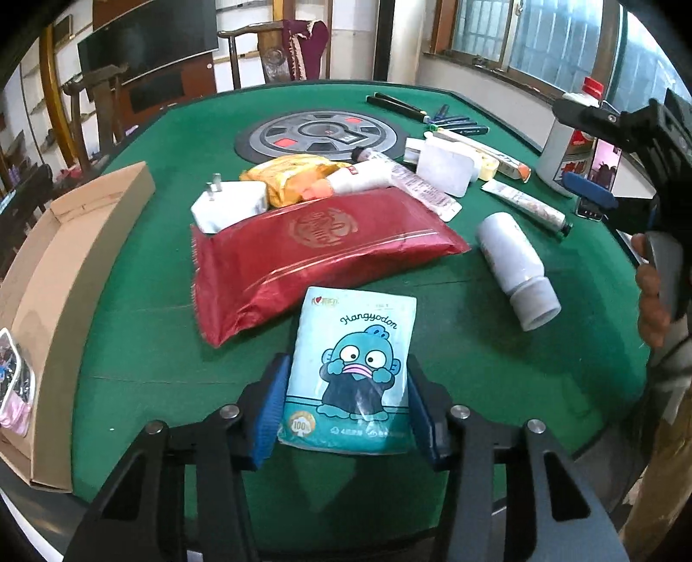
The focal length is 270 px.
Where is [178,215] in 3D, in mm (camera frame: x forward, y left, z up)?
(198, 150, 68)

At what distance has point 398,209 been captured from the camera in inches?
6.77

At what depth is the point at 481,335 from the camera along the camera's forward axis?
0.466ft

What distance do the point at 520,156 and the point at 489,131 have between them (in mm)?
100

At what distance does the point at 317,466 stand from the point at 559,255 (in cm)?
26.1

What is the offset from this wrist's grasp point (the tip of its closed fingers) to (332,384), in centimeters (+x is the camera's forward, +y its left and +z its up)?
(-3.0, 0.5, -0.2)

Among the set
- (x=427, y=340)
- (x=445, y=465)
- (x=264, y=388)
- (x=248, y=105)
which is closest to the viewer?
(x=445, y=465)

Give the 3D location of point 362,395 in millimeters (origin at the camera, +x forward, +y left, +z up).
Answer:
(99, -7, -41)

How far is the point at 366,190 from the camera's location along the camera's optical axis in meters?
0.195

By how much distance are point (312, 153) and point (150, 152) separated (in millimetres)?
294

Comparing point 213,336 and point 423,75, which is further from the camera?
point 423,75

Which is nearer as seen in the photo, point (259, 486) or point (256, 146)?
point (259, 486)

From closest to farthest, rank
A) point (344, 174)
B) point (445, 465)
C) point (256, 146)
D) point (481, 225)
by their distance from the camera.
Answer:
point (445, 465) → point (481, 225) → point (344, 174) → point (256, 146)

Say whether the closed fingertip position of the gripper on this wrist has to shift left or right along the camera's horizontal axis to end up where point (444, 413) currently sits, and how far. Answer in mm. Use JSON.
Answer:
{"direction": "right", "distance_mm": 33}

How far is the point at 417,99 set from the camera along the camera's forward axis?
0.480 meters

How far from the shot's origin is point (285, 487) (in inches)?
3.66

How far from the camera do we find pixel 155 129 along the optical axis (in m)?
0.384

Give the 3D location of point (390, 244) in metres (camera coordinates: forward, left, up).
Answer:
(0.148, -0.025, 0.027)

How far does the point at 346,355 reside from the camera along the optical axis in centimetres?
10.7

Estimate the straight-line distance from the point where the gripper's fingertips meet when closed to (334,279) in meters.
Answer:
0.042

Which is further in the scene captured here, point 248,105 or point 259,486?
point 248,105

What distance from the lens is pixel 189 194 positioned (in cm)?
21.7

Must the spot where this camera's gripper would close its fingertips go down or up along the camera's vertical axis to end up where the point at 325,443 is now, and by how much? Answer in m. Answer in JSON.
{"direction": "down", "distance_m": 0.024}

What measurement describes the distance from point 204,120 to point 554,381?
1.973ft

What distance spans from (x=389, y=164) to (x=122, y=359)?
0.848ft

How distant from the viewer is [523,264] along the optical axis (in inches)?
5.39

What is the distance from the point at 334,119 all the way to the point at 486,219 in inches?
11.40
